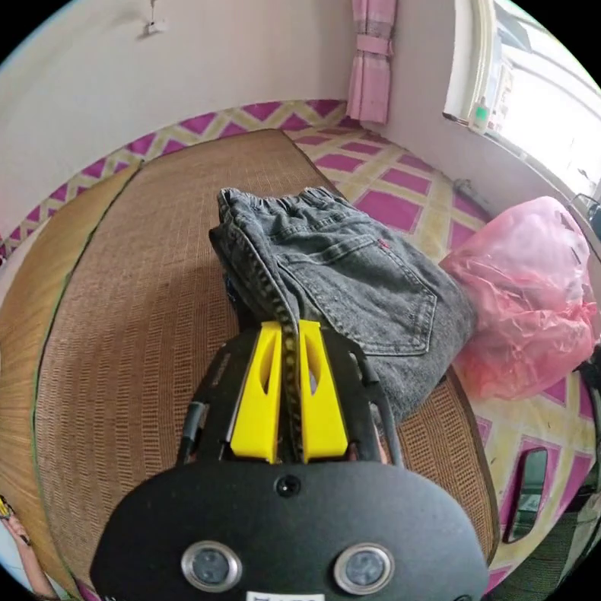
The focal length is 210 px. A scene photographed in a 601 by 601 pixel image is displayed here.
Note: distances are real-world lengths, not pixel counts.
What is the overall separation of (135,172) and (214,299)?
1152 mm

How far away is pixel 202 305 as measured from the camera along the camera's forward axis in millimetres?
356

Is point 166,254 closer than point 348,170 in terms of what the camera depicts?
Yes

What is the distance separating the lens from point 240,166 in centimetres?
70.8

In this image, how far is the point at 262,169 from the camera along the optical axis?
0.677m

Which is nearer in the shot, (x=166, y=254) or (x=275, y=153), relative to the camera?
(x=166, y=254)

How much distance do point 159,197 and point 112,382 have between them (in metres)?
0.644

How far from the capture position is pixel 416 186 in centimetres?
61.9

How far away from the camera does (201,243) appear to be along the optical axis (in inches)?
17.81

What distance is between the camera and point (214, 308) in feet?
1.156

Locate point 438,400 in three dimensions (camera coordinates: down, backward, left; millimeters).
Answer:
(131, -237, -189)

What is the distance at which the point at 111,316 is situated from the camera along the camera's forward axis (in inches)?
13.57

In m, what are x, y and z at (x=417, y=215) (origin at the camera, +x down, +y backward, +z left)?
(-0.229, -0.503, -0.308)

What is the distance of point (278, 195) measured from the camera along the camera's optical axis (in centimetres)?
55.9

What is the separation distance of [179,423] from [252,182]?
2.146 feet

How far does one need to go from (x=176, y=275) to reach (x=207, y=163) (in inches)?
25.76

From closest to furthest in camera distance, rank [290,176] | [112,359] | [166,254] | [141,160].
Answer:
[112,359] → [166,254] → [290,176] → [141,160]

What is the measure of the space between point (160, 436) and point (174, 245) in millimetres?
411

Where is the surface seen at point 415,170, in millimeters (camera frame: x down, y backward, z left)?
(-524, -708, -456)

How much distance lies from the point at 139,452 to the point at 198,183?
774mm

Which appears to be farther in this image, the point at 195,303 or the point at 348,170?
the point at 348,170

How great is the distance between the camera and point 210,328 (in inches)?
12.99

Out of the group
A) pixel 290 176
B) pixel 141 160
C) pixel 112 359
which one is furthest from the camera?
pixel 141 160
